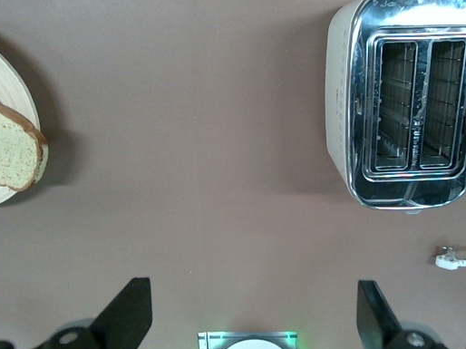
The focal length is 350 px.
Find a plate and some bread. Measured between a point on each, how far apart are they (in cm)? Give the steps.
Plate: pixel (7, 86), depth ≈ 49.9 cm
Bread: pixel (17, 145), depth ≈ 50.1 cm
Gap across the image ≈ 8.6 cm
Depth gap = 50.1 - 49.9 = 0.2 cm
Total distance = √(gap across the image² + depth gap²) = √(8.6² + 0.2²) = 8.6 cm
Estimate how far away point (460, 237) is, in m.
0.640
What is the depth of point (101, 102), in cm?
54.5
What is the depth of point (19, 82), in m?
0.490
